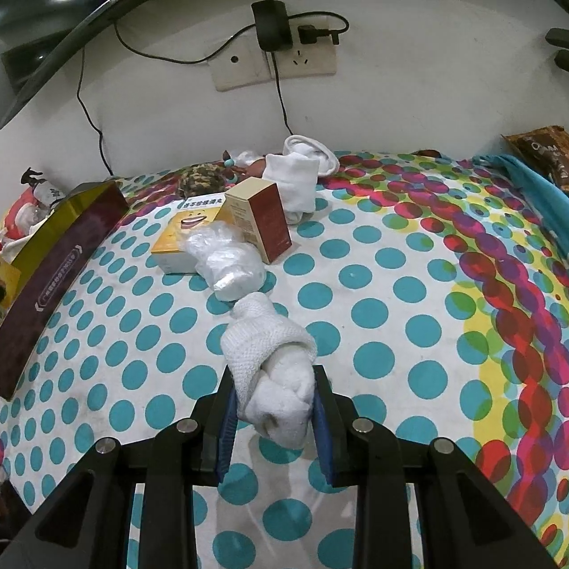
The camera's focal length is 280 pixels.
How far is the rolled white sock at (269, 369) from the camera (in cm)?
10.7
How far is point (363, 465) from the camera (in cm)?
6.3
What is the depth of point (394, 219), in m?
0.222
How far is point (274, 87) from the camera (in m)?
0.283
